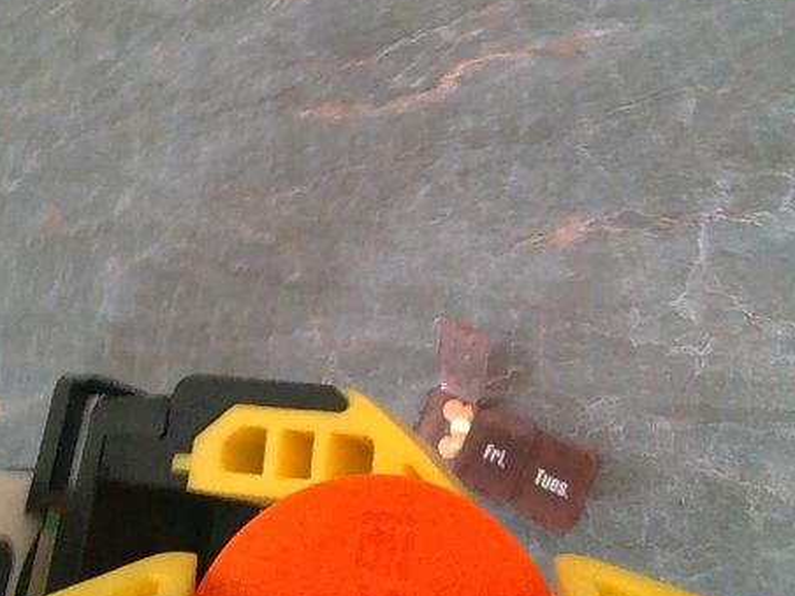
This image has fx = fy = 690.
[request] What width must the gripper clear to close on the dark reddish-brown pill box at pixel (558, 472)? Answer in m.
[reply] I'd put it at 0.030 meters.
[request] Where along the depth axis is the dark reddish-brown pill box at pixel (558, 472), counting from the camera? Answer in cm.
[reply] The dark reddish-brown pill box at pixel (558, 472) sits about 30.2 centimeters away.
